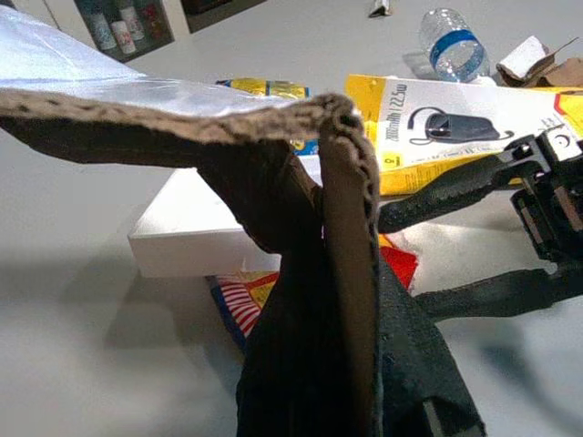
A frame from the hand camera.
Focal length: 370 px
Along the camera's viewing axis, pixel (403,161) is 286 millimeters out.
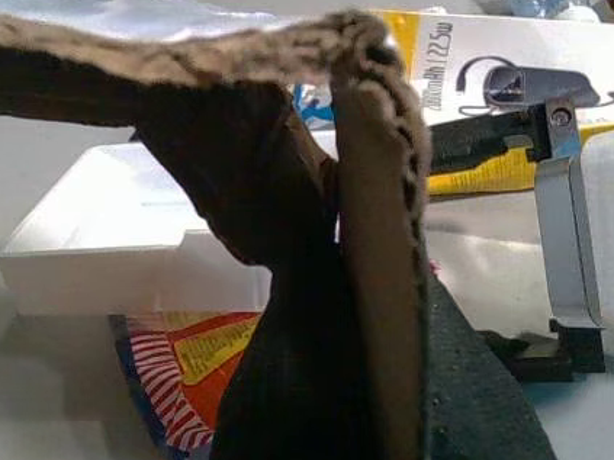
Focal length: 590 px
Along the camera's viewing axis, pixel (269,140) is 72 millimeters out.
